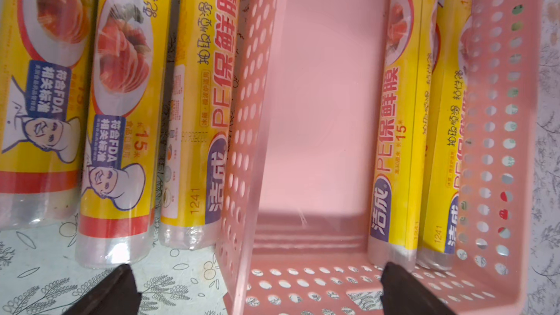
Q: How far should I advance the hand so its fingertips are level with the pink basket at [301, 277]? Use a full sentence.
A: Along where the gripper points, the separation between its tips and the pink basket is 5.8 centimeters.
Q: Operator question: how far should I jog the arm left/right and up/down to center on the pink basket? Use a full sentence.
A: In the wrist camera view, aligning the jaws with the pink basket takes a move of 2.7 centimeters right and 8.7 centimeters down.
